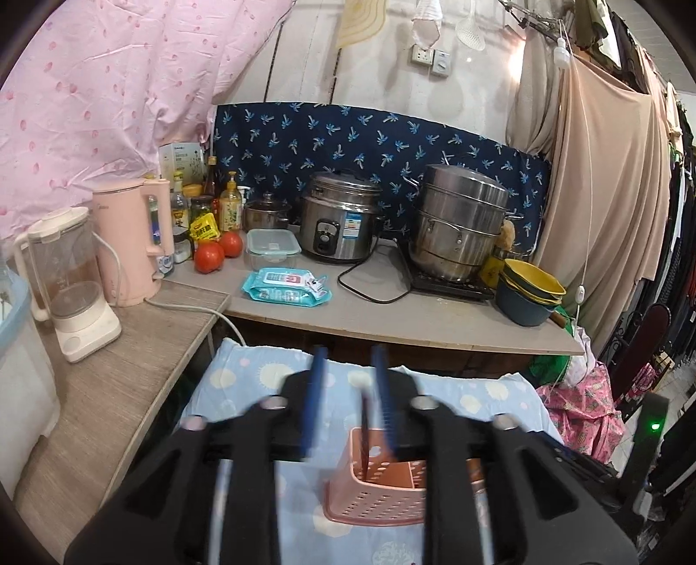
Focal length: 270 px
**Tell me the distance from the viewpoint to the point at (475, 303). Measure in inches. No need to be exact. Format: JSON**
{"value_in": 30}

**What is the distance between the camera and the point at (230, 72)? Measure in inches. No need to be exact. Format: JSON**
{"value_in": 29}

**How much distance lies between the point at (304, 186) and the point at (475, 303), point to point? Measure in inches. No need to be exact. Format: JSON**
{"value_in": 30}

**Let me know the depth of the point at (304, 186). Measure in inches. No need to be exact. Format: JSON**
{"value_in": 40}

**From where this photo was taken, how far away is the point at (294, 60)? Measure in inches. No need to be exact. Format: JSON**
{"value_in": 33}

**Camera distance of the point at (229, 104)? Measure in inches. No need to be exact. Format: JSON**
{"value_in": 33}

